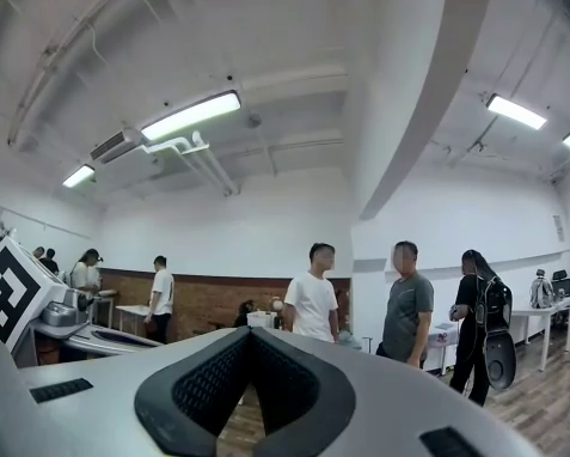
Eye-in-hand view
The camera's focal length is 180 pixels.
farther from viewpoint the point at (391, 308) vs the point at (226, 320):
the point at (226, 320)
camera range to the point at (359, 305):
2.04 m
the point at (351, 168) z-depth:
2.20 m
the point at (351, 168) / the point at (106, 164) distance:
3.25 m
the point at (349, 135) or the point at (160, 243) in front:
the point at (349, 135)
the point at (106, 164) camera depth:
1.65 m
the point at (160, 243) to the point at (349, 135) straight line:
3.27 m
